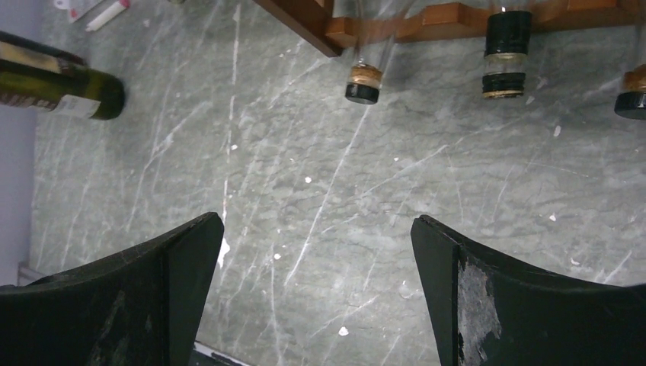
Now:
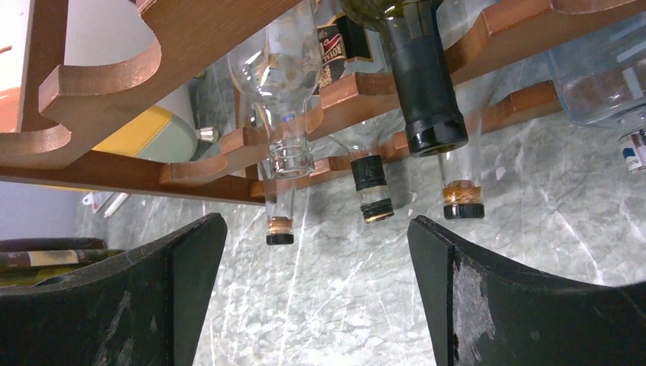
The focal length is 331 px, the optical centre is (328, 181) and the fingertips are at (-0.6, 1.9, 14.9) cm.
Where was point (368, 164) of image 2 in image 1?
[517, 22]
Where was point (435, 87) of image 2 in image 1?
out of view
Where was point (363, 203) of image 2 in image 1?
[491, 72]
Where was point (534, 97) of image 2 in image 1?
out of view
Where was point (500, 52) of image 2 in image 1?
out of view
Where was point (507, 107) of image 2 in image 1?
out of view
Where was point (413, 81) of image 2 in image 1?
out of view
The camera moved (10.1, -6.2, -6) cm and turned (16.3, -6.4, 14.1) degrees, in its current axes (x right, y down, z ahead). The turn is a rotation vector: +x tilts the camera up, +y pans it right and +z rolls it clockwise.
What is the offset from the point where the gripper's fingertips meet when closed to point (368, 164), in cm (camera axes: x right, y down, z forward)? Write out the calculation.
In image 1: (517, 22)
Lens distortion: small
Without the rotation = (517, 22) rotated by (-16.3, 6.4, -14.1) degrees = (513, 77)
Shift in x = 513 − 368 = 145 px
Pixels from centre = 513 − 328 = 185 px
Depth = (focal length × move right − pixels from centre × move ahead) ÷ shift = (331 × 10.1 − 185 × (-6)) ÷ 145 = (3343.1 − (-1110)) ÷ 145 = 4453.1 ÷ 145 = 30.7 cm
Right of the camera = (x − centre x) × depth ÷ focal length = (368 − 328) × 30.7 ÷ 331 = 3.7 cm
Down from the camera = (y − centre y) × depth ÷ focal length = (164 − 181) × 30.7 ÷ 331 = -1.6 cm
Offset = (right, down, depth) − fingertips = (3.7, -1.6, 30.7) − (-0.6, 1.9, 14.9) = (4.3, -3.5, 15.8) cm
Between the fingers? no
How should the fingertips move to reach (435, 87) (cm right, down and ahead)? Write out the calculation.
In image 1: out of view, so can't triangulate
Estimated depth ≈ 16.4 cm
Right of the camera = (x − centre x) × depth ÷ focal length = (435 − 328) × 16.4 ÷ 331 = 5.3 cm
Down from the camera = (y − centre y) × depth ÷ focal length = (87 − 181) × 16.4 ÷ 331 = -4.7 cm
Offset = (right, down, depth) − fingertips = (5.3, -4.7, 16.4) − (-0.6, 1.9, 14.9) = (5.9, -6.6, 1.5) cm
Between the fingers? no
